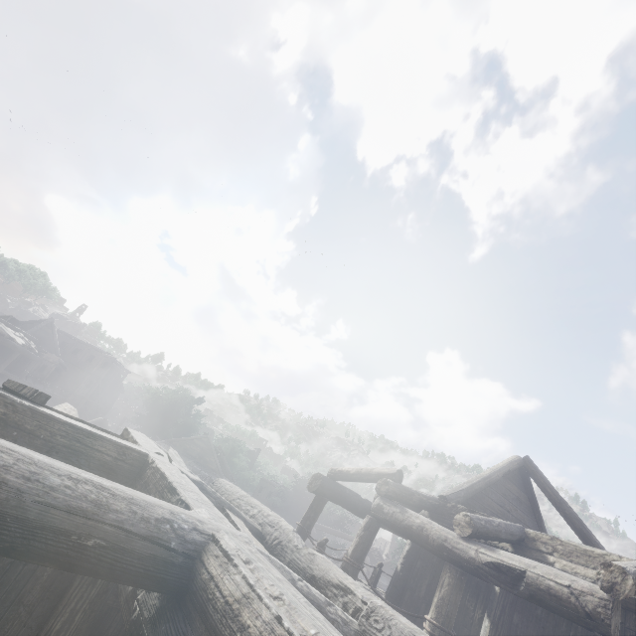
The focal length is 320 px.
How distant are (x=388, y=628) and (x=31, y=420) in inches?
166

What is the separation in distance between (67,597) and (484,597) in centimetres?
803

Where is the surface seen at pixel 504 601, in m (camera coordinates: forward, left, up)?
(6.72, -3.94, -5.99)

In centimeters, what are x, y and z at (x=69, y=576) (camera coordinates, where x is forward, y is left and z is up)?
(359, 281, -292)

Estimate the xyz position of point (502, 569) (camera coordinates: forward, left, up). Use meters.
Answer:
(5.42, -3.14, -4.29)

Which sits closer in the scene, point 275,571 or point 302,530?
point 275,571

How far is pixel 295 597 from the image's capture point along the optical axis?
1706 mm

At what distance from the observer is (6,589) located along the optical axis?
129 inches

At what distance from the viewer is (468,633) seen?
272 inches

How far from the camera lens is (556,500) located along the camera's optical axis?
1151 cm

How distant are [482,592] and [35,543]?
29.9 feet

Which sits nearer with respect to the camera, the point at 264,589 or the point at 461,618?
the point at 264,589

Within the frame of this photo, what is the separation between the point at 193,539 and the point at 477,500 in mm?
11578

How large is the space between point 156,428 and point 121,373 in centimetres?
1047

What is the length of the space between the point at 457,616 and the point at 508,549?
1.91 meters

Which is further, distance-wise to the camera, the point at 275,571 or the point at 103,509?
the point at 275,571

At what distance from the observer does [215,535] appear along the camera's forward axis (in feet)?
7.13

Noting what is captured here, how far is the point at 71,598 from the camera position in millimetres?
3502

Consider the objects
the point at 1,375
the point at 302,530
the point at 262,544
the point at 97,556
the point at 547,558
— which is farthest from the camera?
the point at 1,375

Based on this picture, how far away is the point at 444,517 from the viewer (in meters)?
8.70

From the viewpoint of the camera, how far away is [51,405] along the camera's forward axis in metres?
39.7

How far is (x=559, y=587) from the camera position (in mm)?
4781

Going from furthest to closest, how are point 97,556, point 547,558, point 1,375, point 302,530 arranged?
point 1,375, point 302,530, point 547,558, point 97,556
